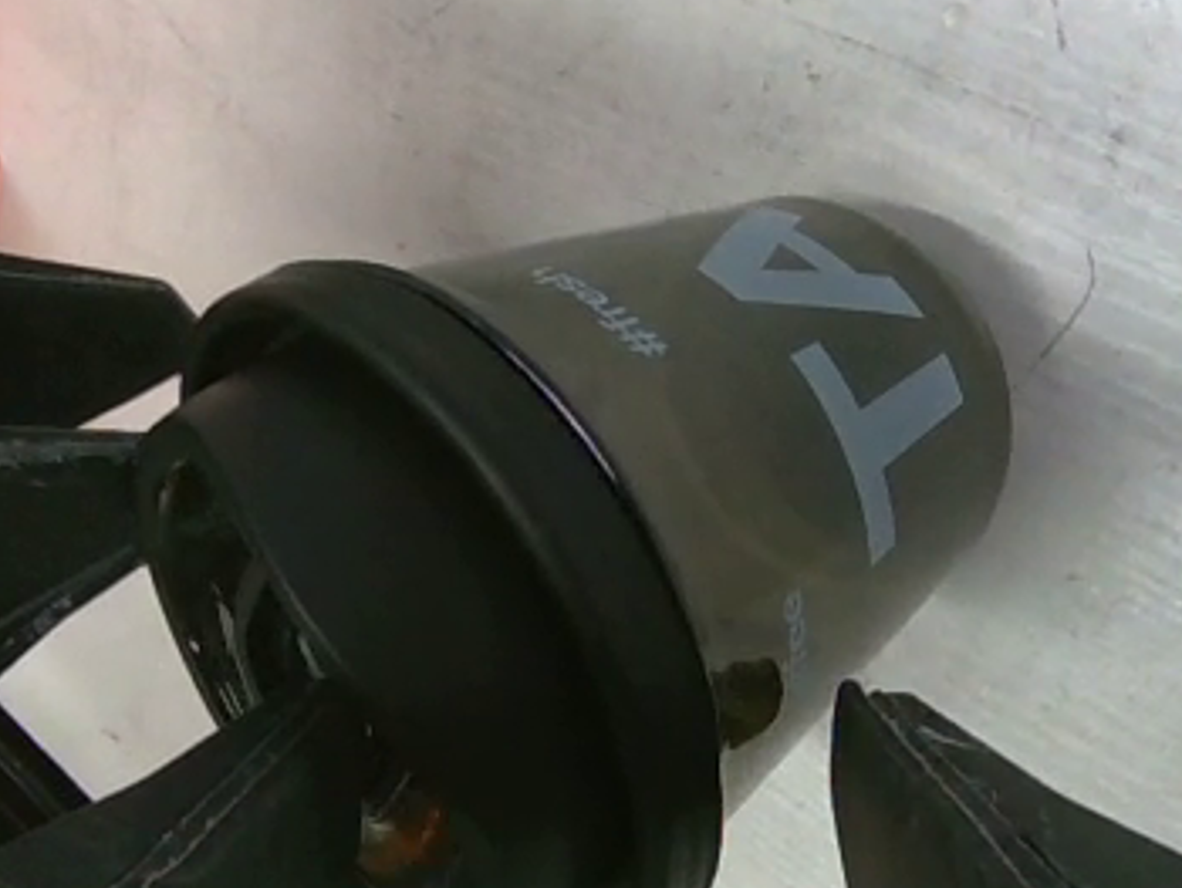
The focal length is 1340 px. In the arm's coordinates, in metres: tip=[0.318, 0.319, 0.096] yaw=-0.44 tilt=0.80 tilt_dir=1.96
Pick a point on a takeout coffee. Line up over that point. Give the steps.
Takeout coffee: at (646, 481)
Where the gripper would land: (923, 433)
Gap right in the picture: about 0.011 m (as if seen from straight overhead; perspective puts the point's pixel left of the landing spot)
Gap up in the picture: about 0.023 m (as if seen from straight overhead; perspective puts the point's pixel below the landing spot)
Picture right, in the arm's axes = (cos(yaw), sin(yaw)) = (cos(-0.44), sin(-0.44)) = (0.905, -0.426)
Picture up, in the arm's axes = (-sin(yaw), cos(yaw)) = (0.426, 0.905)
Move = gap right * picture right + gap up * picture up = 0.011 * (0.905, -0.426) + 0.023 * (0.426, 0.905) = (0.020, 0.016) m
Target = tip + move = (0.318, 0.319) + (0.020, 0.016) = (0.338, 0.335) m
Distance to move = sqrt(0.020^2 + 0.016^2) = 0.026 m
Lined up already (within 0.02 m)? 0.026 >= 0.02, so no
